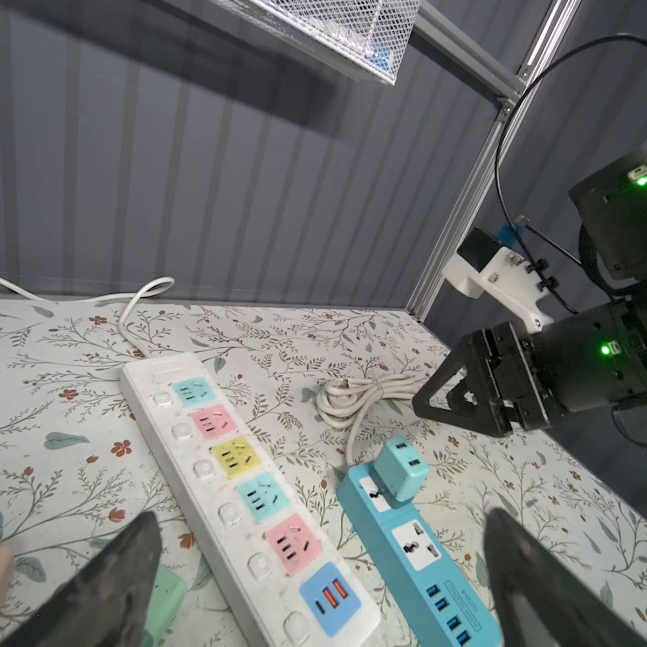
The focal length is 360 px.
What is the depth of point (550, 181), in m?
0.670
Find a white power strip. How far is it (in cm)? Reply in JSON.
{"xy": [297, 598], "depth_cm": 24.4}
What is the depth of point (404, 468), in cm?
31.5
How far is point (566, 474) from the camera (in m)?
0.519
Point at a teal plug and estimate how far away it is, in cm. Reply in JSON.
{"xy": [401, 470], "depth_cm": 31.8}
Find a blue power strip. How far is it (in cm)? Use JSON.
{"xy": [448, 616], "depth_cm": 26.7}
